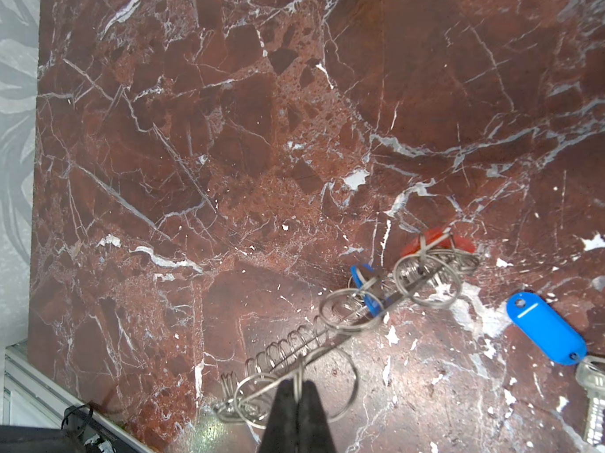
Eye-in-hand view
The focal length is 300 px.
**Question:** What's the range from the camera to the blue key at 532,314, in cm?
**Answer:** 19.8cm

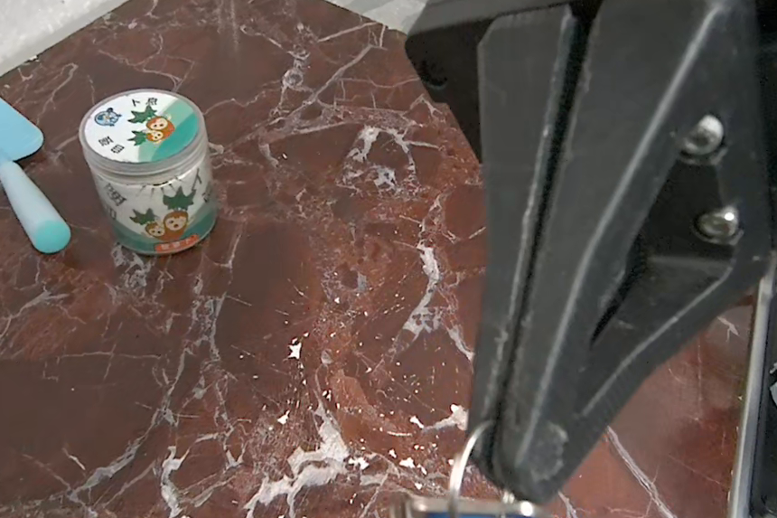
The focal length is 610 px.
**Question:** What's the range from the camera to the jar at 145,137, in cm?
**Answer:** 42.9cm

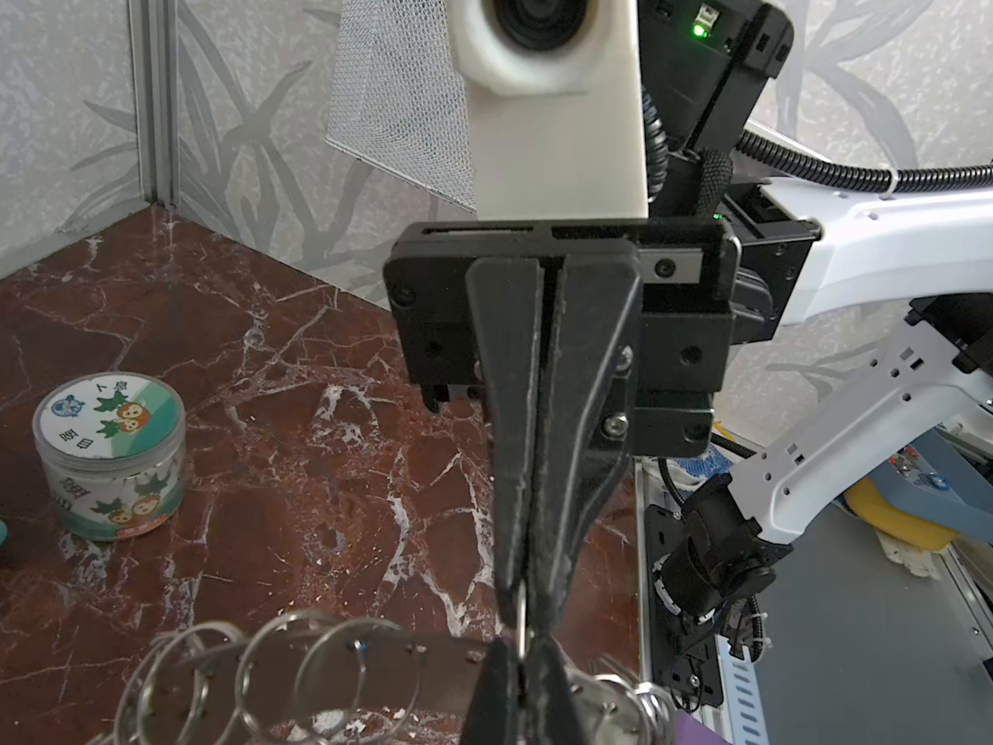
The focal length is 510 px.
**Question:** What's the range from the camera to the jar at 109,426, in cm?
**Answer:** 35.3cm

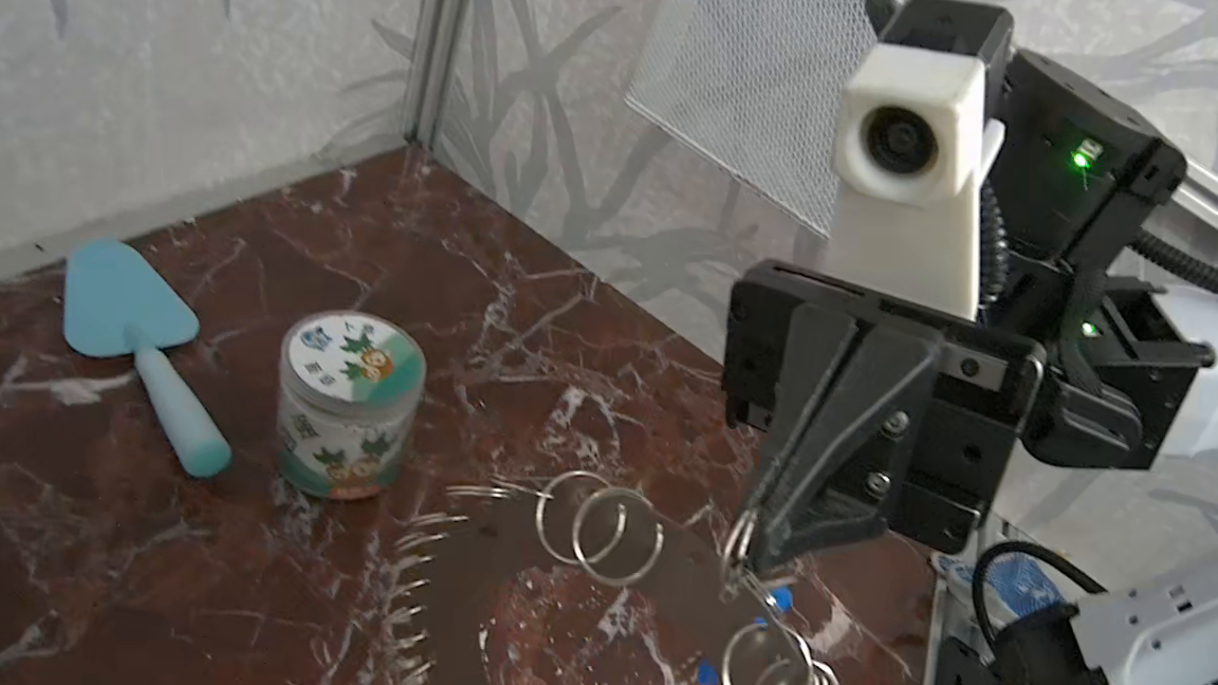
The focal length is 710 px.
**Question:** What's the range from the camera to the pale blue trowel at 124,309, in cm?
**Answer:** 48.8cm

